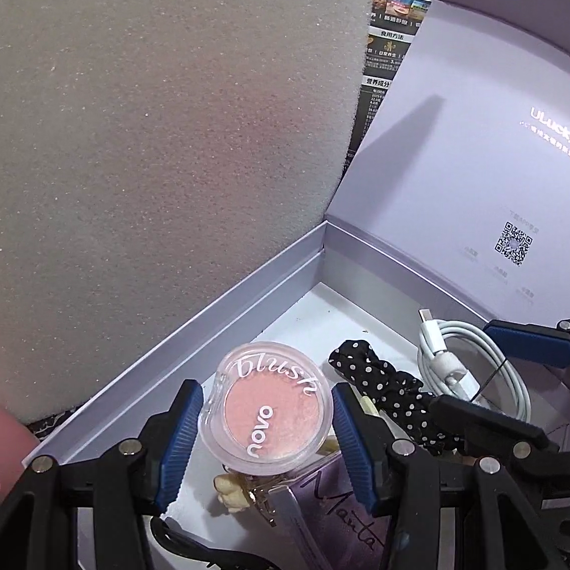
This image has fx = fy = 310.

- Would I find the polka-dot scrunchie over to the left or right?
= right
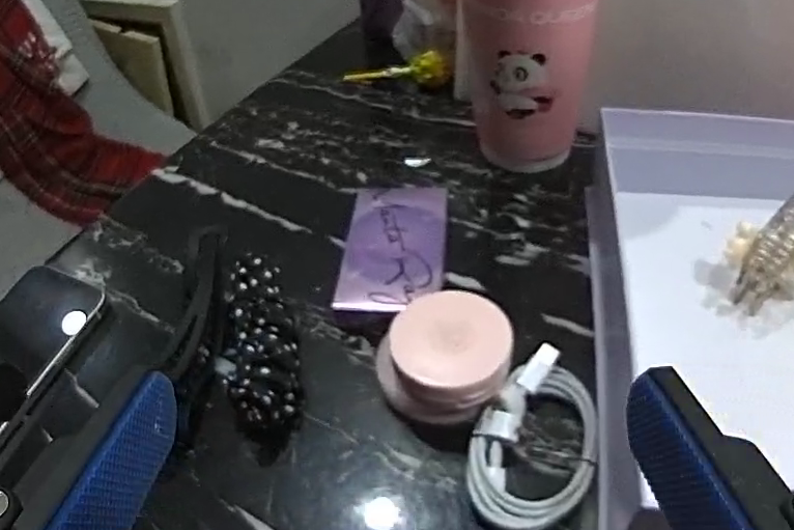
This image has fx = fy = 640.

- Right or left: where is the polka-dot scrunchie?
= left
